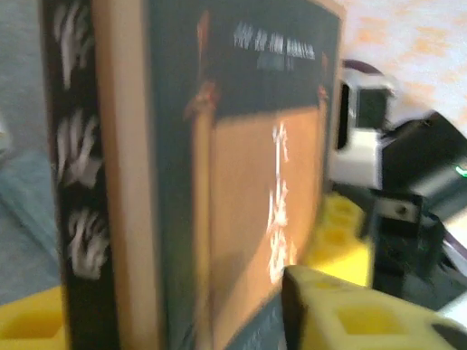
remaining TCP advance to the cover at x=261, y=162 - 1.6 centimeters
the cover at x=261, y=162 lateral position vs fingertips - 1.4 centimeters to the right
